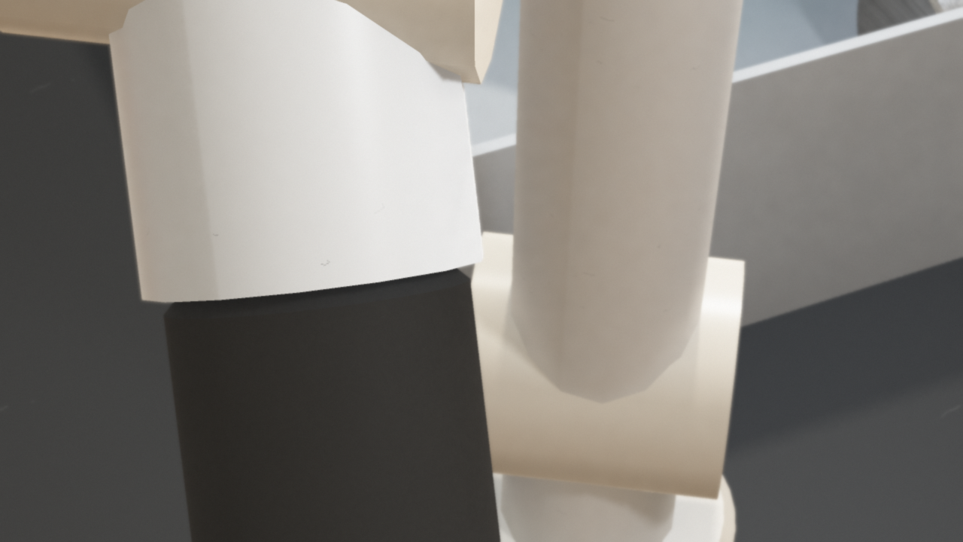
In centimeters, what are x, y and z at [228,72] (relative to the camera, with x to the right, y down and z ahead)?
(-3.7, -2.9, 38.2)

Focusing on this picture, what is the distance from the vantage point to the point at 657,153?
64.0 centimetres

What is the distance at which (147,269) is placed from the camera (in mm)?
400

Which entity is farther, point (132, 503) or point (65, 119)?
point (65, 119)

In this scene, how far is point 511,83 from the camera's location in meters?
0.991

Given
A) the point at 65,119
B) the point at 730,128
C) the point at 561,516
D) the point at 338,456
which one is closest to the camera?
the point at 338,456

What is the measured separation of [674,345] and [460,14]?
348 mm

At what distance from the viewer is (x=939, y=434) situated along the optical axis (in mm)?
879

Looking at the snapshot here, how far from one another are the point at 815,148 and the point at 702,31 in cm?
25.7

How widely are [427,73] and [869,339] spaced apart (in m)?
0.539

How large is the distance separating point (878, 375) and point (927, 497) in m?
0.055

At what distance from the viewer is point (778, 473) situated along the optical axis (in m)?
0.865

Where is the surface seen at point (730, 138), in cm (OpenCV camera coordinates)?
(8.0, -4.2, 83.8)

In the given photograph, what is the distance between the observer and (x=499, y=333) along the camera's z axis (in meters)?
0.731

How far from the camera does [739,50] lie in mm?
1007

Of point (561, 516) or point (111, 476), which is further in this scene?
point (111, 476)

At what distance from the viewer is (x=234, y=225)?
0.384 m

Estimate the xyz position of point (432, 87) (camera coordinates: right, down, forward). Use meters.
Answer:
(-0.007, -0.028, 0.392)

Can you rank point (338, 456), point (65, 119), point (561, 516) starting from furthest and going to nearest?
point (65, 119)
point (561, 516)
point (338, 456)

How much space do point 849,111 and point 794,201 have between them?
39 mm

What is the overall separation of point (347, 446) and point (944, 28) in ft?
1.634

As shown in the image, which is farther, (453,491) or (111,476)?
(111,476)

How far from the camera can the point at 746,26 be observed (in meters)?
1.017
